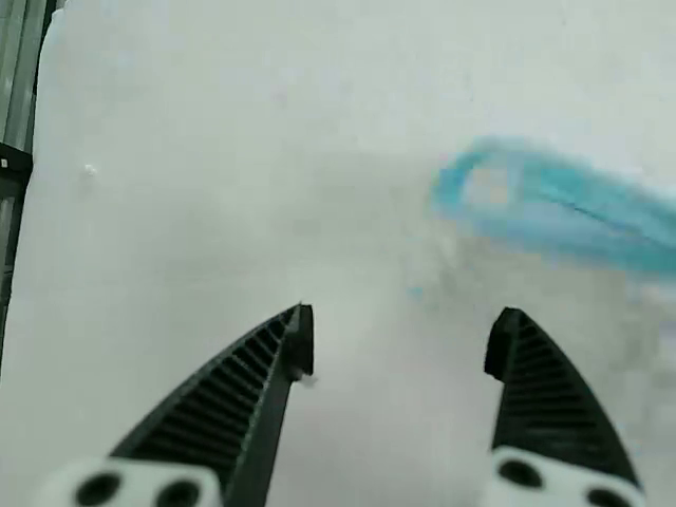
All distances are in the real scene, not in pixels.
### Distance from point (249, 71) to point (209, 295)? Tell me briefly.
17.7 cm or so.

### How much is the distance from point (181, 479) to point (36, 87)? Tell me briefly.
It's about 47.2 cm.

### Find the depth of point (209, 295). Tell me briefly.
Close to 36.2 cm.

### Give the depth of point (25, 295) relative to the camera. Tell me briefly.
Its depth is about 40.6 cm.

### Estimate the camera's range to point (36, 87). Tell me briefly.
It's 43.6 cm away.

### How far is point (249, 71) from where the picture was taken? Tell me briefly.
The depth is 37.8 cm.

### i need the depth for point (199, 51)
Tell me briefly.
The camera is 39.2 cm from point (199, 51).

